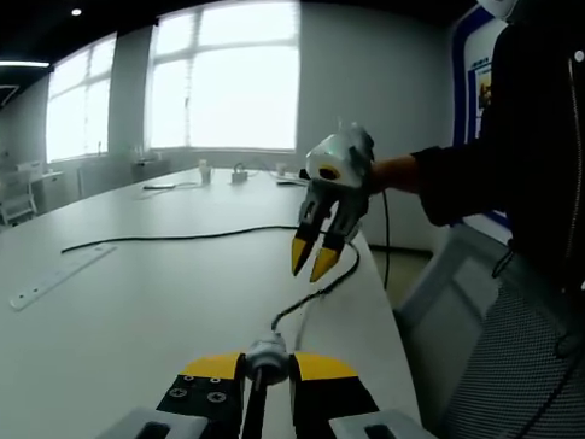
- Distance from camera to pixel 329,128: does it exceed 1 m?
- Yes
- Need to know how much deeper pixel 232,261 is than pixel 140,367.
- 0.28 m
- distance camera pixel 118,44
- 2.16 m
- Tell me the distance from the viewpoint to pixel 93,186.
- 2.21 m
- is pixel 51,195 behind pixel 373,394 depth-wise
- Yes
